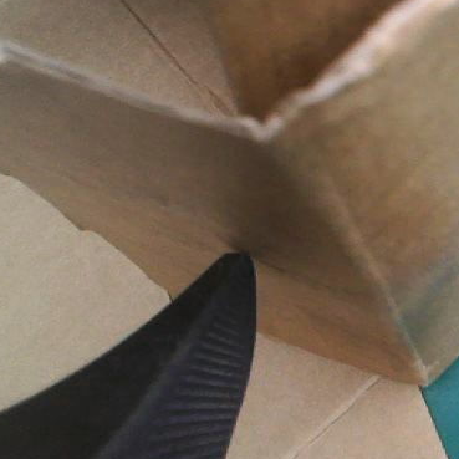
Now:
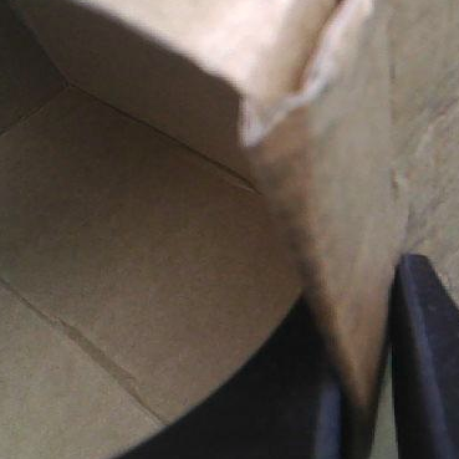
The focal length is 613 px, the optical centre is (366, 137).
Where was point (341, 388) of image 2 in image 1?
on the gripper
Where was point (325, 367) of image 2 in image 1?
on the gripper
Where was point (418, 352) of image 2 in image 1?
on the gripper
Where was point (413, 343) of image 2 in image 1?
on the gripper
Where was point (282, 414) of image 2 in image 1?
on the gripper
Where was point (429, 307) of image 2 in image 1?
on the gripper
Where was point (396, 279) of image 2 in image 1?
on the gripper
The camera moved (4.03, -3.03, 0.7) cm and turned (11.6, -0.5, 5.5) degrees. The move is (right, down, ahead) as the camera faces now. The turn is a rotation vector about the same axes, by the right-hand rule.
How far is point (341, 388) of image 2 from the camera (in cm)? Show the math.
Match in image 1: it moves with the camera, so can't triangulate
Depth ≈ 7.7 cm
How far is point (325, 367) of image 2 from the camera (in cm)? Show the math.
Match in image 1: it moves with the camera, so can't triangulate
Depth ≈ 7.9 cm
